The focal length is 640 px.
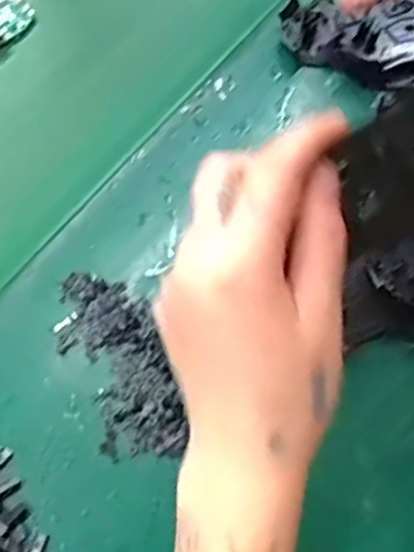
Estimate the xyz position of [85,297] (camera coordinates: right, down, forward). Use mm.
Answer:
(-78, 14, 406)

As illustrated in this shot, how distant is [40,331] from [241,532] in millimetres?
210

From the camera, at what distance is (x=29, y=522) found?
14.03 inches

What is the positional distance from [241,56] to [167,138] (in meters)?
0.090

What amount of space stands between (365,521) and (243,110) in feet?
0.939

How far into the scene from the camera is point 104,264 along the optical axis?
42.0cm

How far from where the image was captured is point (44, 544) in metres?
0.353

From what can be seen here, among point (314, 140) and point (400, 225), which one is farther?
point (400, 225)

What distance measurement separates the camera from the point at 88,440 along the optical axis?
14.80 inches

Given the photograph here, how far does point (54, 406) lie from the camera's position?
0.382m

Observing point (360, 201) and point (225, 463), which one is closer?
point (225, 463)

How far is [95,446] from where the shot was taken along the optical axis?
0.375 metres

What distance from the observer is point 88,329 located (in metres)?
0.398

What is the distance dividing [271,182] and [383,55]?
0.290 m

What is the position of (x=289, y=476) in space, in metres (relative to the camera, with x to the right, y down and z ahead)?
(0.030, 0.075, 0.237)

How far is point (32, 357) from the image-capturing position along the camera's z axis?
15.50 inches

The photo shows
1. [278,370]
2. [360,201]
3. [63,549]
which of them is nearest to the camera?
[278,370]

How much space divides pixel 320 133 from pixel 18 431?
250mm

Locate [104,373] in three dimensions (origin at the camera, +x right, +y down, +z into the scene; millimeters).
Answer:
(-63, 60, 389)

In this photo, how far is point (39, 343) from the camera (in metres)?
0.397

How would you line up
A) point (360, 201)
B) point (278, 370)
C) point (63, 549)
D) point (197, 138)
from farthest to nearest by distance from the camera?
point (197, 138)
point (360, 201)
point (63, 549)
point (278, 370)

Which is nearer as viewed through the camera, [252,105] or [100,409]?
[100,409]
